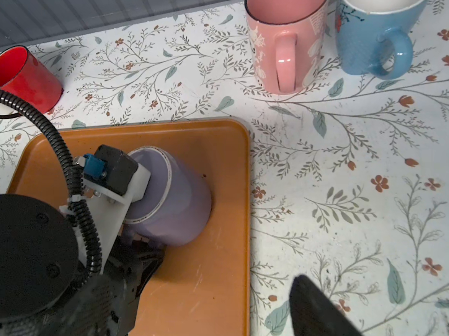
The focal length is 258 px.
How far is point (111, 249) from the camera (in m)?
0.204
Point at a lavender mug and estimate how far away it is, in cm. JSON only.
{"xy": [180, 196], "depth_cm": 25.2}
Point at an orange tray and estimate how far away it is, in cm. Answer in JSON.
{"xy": [204, 296], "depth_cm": 27.3}
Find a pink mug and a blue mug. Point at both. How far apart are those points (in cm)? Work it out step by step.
Pink mug: pixel (283, 33), depth ≈ 25.8 cm
Blue mug: pixel (379, 22), depth ≈ 24.9 cm
Difference across the image ≈ 9.0 cm
Depth difference = 25.8 − 24.9 = 0.9 cm
Distance = √(difference across the image² + depth difference²) = √(9.0² + 0.9²) = 9.0 cm
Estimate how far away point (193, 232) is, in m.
0.289
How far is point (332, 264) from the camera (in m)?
0.256
